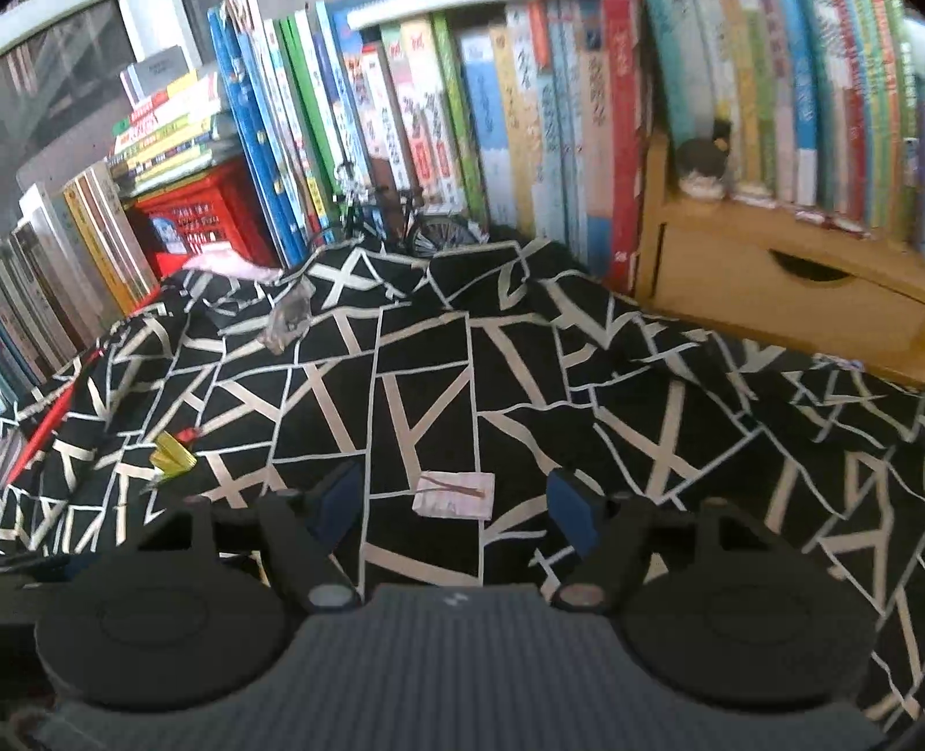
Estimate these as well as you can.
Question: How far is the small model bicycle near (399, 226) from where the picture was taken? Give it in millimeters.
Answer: 381

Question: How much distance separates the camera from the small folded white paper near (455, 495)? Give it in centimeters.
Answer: 23.8

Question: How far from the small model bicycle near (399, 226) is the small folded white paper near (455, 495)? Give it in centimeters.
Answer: 25.5

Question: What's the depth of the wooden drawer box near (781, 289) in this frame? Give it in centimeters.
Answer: 23.9

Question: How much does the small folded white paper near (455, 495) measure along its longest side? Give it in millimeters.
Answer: 46

